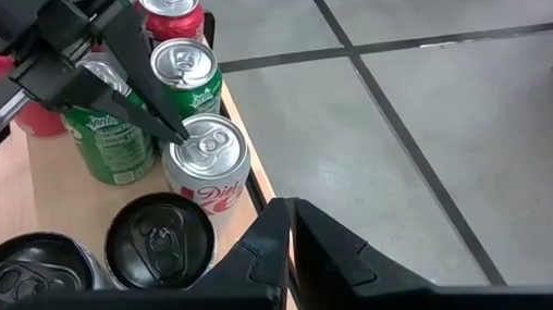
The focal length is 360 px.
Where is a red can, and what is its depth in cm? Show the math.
Position in the image: (170, 2)
Endpoints: (146, 10), (203, 9)
Apparent size = √((203 − 146)² + (10 − 9)²) = 57 px
Actual size ≈ 5.1 cm
Depth = focal length × actual size ÷ apparent size = 360 × 5.1 ÷ 57 = 32.2 cm
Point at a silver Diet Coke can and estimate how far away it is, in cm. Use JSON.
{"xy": [206, 163], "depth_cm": 24.4}
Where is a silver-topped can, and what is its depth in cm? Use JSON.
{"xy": [184, 61], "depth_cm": 28.1}
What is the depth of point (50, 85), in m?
0.18
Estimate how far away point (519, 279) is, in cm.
146.2
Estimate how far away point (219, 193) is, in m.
0.25
